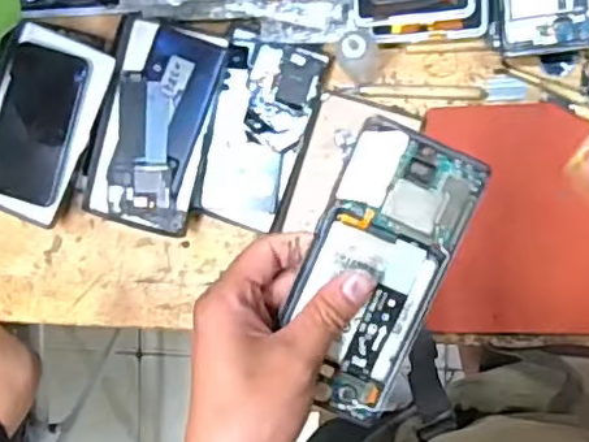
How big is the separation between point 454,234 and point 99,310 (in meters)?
0.459

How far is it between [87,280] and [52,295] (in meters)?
0.040

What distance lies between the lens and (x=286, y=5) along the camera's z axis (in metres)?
0.638

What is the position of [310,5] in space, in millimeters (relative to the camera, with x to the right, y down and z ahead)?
(13, -184, 638)

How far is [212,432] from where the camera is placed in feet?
1.191

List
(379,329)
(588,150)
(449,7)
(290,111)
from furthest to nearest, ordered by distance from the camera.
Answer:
(290,111) > (449,7) > (379,329) > (588,150)

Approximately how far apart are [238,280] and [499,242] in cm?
36.3

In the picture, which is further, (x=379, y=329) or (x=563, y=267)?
(x=563, y=267)

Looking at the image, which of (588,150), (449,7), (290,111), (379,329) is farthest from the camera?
(290,111)

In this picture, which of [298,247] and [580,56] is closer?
[298,247]

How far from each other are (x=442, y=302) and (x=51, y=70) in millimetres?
442

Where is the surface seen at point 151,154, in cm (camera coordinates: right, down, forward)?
(-13.5, -6.3, 70.3)

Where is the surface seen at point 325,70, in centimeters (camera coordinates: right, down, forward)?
(2.9, -14.0, 69.5)

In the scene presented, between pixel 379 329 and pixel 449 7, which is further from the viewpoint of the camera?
pixel 449 7

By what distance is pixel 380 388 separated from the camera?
15.97 inches

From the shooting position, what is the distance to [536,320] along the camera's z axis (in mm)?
677

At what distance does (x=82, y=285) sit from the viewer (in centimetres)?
75.1

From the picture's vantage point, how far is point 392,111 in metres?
0.692

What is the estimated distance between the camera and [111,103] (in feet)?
2.331

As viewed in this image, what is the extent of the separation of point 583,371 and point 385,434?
0.150 m

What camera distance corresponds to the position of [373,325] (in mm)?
401

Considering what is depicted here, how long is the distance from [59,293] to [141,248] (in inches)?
3.83

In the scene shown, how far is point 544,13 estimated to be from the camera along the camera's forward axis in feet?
2.025
